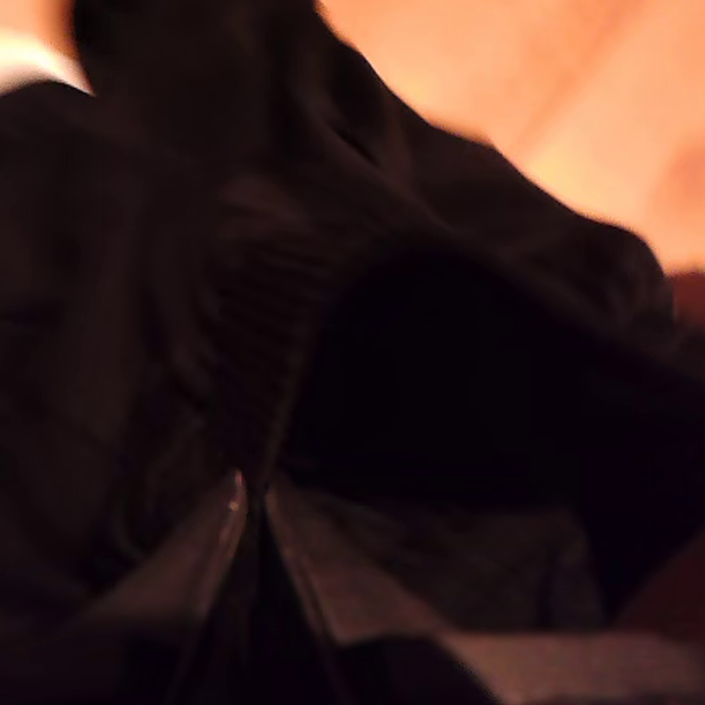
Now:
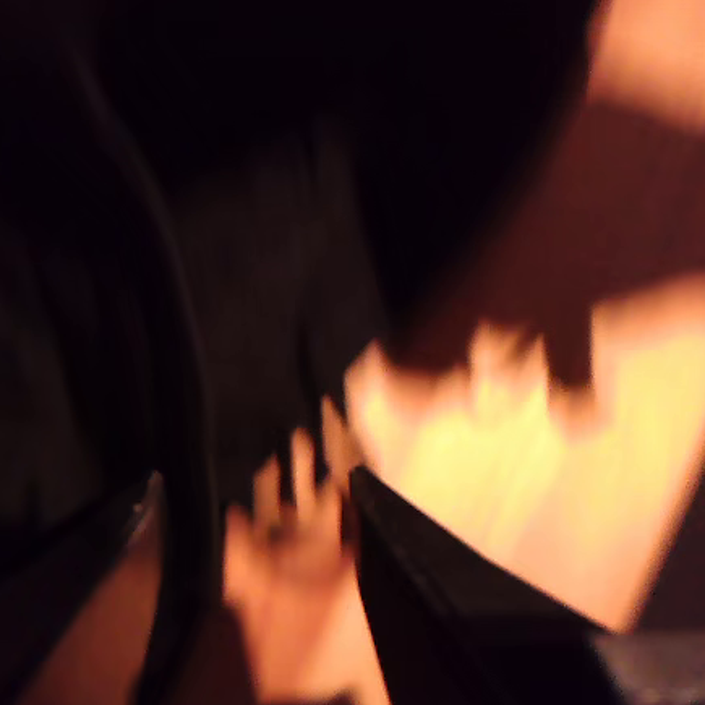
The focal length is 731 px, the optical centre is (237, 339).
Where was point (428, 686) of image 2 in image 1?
on the gripper
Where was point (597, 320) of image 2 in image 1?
out of view
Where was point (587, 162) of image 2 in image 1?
out of view
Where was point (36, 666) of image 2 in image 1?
on the gripper
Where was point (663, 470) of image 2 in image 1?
out of view
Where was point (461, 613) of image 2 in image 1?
on the gripper
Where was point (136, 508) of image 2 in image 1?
on the gripper
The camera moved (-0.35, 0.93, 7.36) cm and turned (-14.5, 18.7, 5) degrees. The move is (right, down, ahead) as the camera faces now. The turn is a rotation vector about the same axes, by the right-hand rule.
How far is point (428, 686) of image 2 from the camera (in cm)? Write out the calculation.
In image 1: it moves with the camera, so can't triangulate
Depth by eye ≈ 9.3 cm
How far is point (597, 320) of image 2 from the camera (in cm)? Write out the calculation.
In image 1: out of view, so can't triangulate
Depth by eye ≈ 24.6 cm
